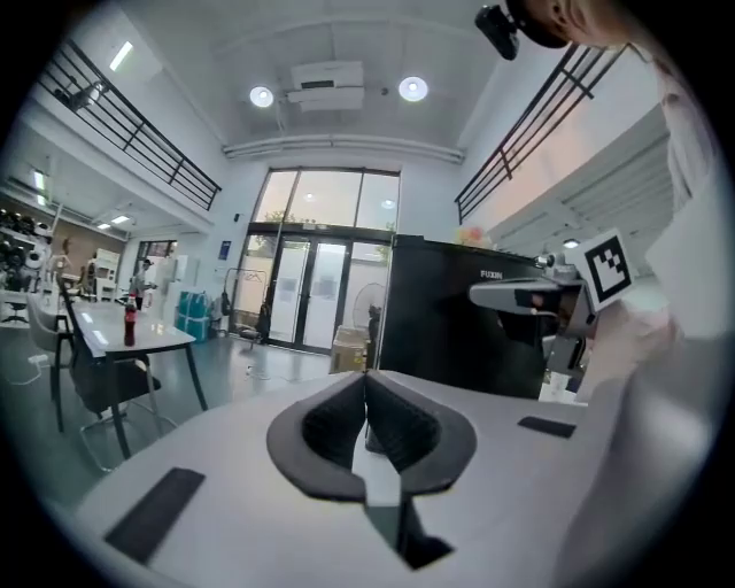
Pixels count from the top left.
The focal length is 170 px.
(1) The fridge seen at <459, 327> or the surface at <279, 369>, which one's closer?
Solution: the fridge seen at <459, 327>
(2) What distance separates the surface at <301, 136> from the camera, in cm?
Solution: 322.9 centimeters
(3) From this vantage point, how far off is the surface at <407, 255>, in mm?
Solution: 356 millimeters
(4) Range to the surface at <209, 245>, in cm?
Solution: 337.1 centimeters
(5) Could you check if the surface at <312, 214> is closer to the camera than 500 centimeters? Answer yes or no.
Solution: yes
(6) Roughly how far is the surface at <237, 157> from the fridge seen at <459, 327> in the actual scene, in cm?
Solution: 635.1 centimeters
